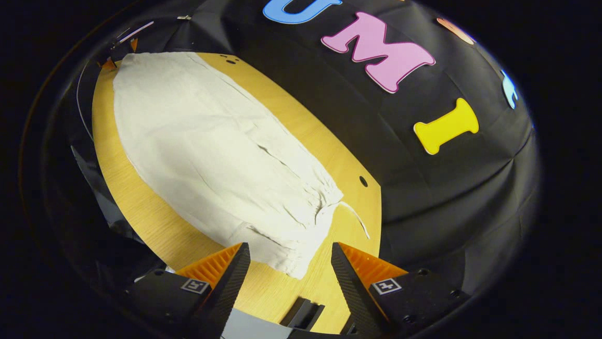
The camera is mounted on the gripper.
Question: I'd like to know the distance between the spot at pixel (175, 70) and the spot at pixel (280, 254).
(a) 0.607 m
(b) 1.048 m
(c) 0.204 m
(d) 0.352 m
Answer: (a)

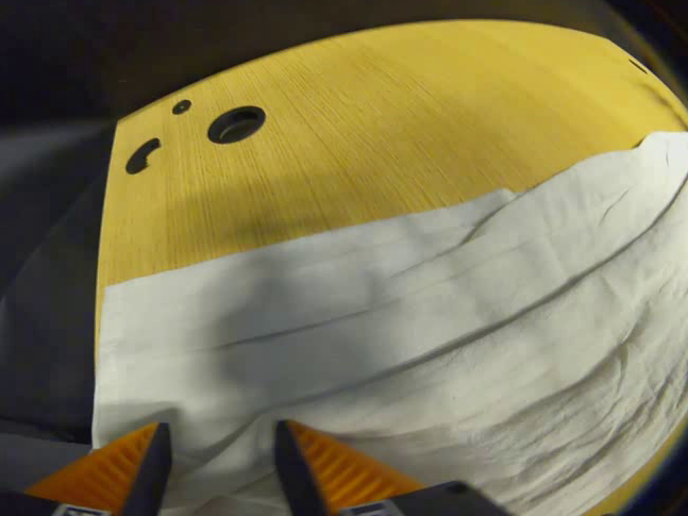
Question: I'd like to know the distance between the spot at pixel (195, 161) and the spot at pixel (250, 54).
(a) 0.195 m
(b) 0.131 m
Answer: (a)

